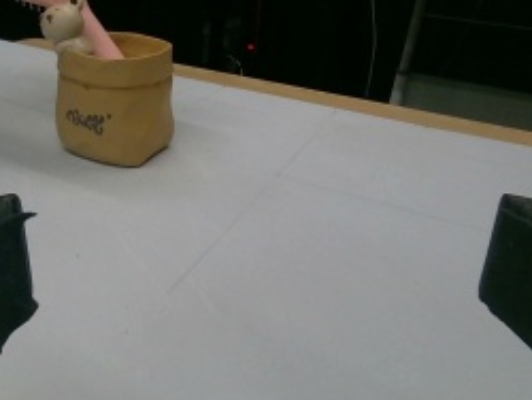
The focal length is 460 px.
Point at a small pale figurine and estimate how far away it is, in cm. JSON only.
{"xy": [62, 22], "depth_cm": 28.9}
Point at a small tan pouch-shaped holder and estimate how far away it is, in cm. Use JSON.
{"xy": [115, 113], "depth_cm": 30.2}
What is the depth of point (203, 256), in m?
0.243
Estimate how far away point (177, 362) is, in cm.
18.5
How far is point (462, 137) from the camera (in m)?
0.382
